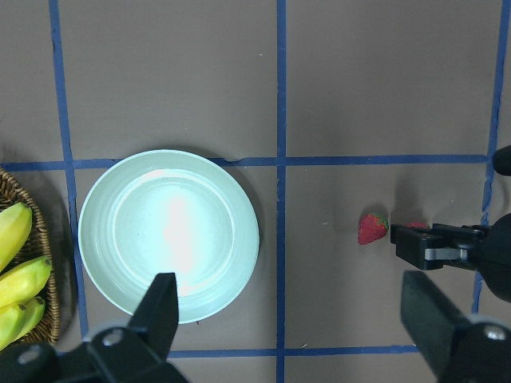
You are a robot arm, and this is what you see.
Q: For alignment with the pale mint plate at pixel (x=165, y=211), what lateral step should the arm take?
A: Left 13 centimeters
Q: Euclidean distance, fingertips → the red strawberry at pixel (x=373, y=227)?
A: 29 centimeters
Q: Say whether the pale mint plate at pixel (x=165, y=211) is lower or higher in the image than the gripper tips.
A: Higher
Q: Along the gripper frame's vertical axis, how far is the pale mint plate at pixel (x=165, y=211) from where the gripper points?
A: Down 4 centimeters
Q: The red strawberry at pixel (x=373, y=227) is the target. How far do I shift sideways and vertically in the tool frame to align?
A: Right 11 centimeters, then down 6 centimeters
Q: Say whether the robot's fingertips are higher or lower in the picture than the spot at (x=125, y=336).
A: Higher
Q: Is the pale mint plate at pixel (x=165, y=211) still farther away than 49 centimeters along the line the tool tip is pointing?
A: No
